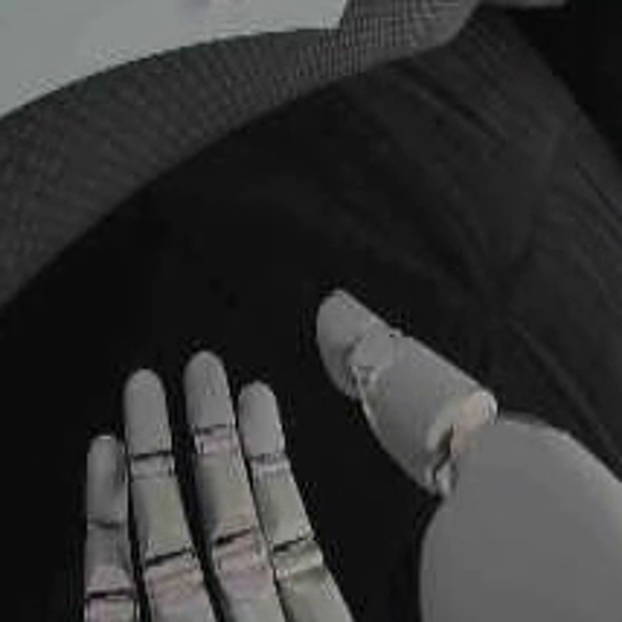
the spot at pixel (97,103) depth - 18.7 cm.
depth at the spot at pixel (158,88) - 21.9 cm.
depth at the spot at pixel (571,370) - 97.8 cm.
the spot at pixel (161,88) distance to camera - 22.1 cm.
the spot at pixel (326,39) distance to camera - 34.4 cm.
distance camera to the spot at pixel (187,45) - 21.0 cm.
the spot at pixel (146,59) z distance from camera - 19.7 cm.
